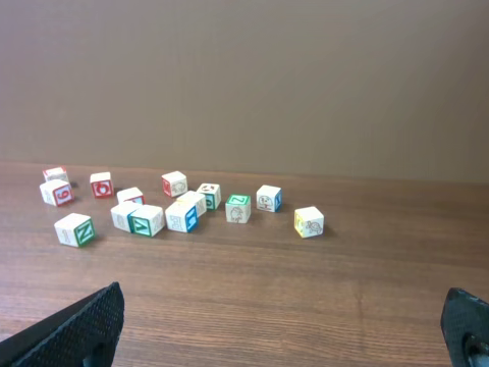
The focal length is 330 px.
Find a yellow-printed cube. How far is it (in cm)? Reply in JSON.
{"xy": [309, 221], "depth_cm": 44.1}
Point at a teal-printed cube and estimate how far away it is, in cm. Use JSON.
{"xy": [146, 218], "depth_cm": 43.3}
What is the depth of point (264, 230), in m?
0.463
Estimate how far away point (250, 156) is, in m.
0.631
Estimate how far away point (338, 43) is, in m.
0.534
